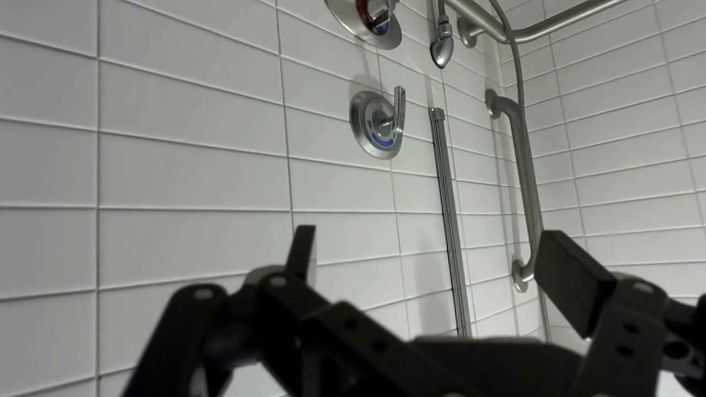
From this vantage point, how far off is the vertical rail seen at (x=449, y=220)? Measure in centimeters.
81.9 cm.
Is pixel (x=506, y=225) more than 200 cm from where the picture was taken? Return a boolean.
False
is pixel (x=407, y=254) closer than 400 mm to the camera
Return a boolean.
False
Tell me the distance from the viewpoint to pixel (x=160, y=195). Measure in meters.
0.428 m.
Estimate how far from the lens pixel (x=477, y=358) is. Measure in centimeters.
8.8 cm.
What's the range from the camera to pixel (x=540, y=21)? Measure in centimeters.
109.0 cm.
